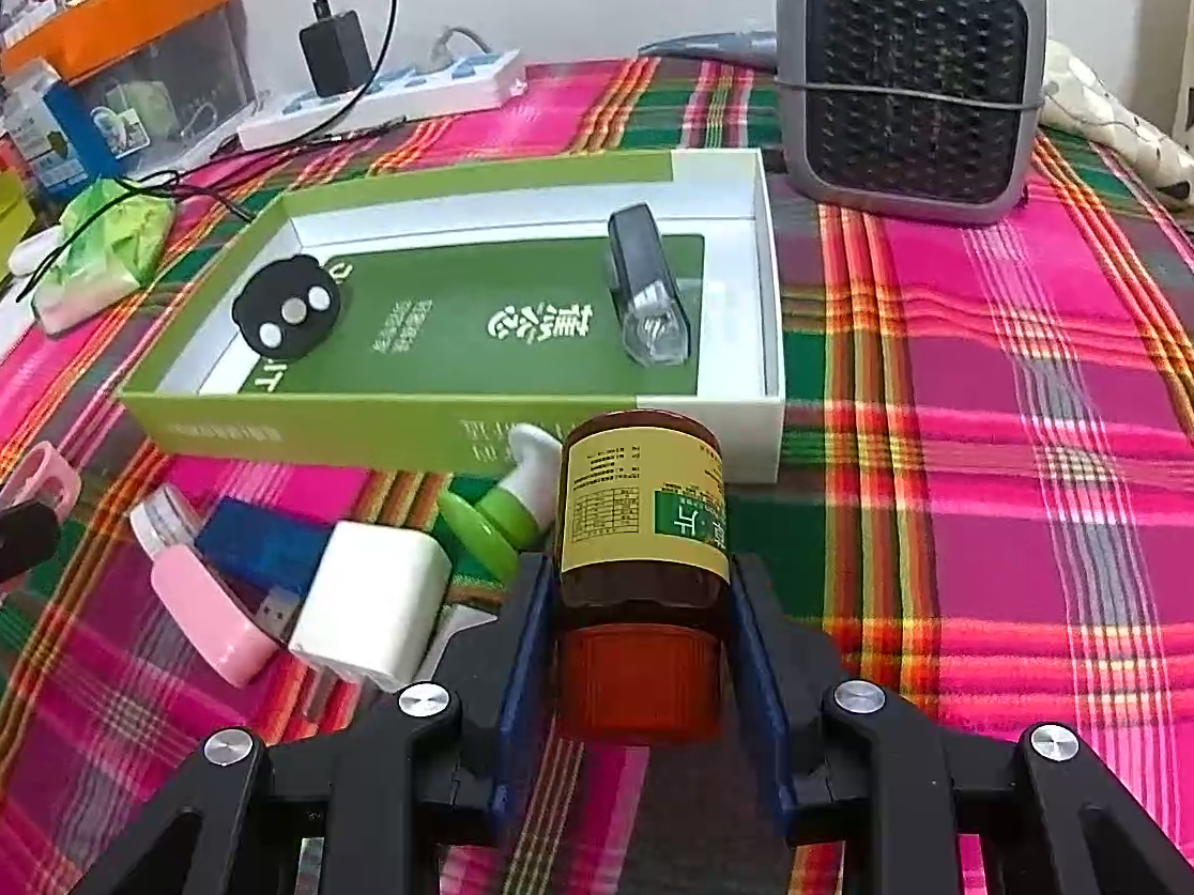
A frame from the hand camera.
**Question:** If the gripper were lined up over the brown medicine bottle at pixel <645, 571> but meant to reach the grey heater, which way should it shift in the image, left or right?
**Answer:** right

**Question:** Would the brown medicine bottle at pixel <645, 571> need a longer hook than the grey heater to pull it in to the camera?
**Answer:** no

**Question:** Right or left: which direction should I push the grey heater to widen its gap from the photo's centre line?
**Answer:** right

